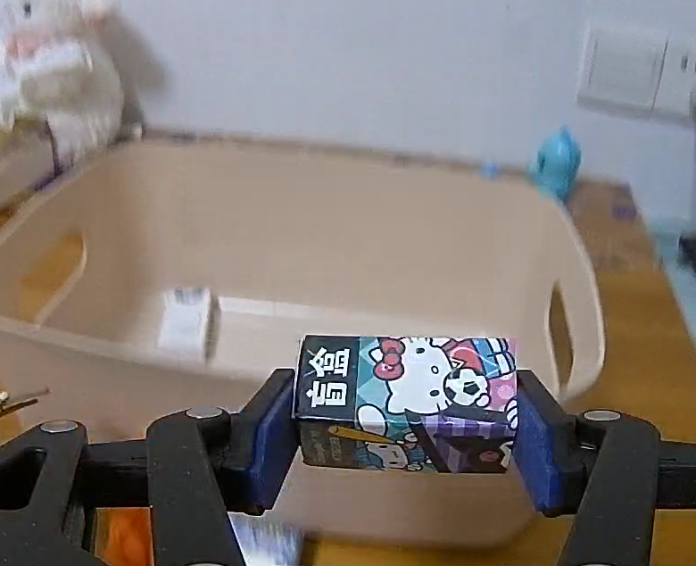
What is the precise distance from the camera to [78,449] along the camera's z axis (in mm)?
87

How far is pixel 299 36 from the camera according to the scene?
687 mm

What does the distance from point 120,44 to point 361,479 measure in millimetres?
640

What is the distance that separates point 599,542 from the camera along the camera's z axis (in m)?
0.065

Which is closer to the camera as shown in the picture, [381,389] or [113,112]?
[381,389]

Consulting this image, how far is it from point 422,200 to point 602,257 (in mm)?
235

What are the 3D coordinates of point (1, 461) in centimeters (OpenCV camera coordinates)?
(-4.9, 2.6, 8.3)

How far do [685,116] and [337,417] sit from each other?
2.240 feet

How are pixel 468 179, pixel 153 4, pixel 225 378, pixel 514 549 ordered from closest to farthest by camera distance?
1. pixel 225 378
2. pixel 514 549
3. pixel 468 179
4. pixel 153 4

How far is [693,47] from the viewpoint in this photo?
2.008 feet

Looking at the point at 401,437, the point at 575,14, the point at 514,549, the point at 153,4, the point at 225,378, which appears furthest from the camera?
the point at 153,4

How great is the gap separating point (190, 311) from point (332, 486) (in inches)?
8.14

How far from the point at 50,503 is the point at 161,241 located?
0.400 m

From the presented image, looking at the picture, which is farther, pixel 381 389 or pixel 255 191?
pixel 255 191

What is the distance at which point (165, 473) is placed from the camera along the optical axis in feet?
0.274

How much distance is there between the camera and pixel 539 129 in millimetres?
699

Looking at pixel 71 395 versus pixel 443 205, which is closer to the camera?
pixel 71 395

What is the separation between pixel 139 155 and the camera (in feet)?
1.381

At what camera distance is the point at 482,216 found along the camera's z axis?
0.414 metres

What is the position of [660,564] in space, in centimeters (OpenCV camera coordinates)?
(15.7, 14.9, 29.5)

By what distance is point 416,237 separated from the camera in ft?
1.408

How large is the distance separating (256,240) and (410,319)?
11.8 centimetres

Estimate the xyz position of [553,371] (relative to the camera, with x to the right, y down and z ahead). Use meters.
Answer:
(0.111, 0.049, 0.349)
